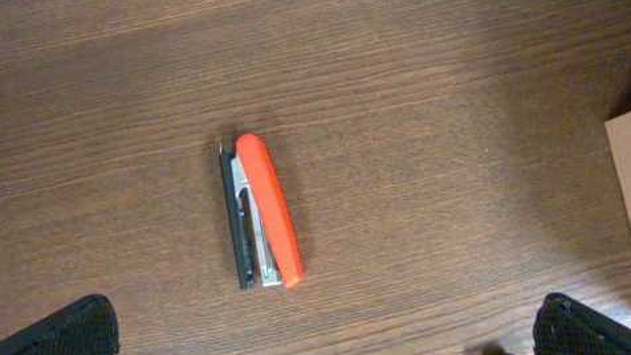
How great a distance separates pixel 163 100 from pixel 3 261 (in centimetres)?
16.9

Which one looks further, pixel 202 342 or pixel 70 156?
pixel 70 156

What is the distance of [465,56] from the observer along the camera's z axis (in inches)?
11.80

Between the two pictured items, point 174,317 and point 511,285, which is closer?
point 511,285

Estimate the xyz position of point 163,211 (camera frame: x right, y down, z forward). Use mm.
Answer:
(-109, 24, 315)

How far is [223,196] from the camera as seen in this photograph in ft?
1.02

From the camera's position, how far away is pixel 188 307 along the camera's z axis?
1.003 feet

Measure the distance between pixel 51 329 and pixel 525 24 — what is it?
324 millimetres

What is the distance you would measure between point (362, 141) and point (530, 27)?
145 millimetres

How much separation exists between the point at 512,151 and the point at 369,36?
130 mm

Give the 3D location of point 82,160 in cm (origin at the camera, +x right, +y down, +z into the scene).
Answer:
(-17.5, -1.3, 32.7)

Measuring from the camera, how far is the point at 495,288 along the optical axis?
11.10 inches

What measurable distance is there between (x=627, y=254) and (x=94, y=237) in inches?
14.47

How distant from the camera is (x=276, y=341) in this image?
0.30 meters

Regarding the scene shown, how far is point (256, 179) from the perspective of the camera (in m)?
0.29

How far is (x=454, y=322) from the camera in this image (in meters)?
0.28

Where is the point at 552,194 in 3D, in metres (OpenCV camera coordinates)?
(0.159, 0.011, 0.283)

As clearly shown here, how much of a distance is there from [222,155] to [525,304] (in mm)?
225

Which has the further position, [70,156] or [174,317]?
[70,156]

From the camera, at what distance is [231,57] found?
32.1cm

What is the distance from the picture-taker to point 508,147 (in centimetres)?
29.0
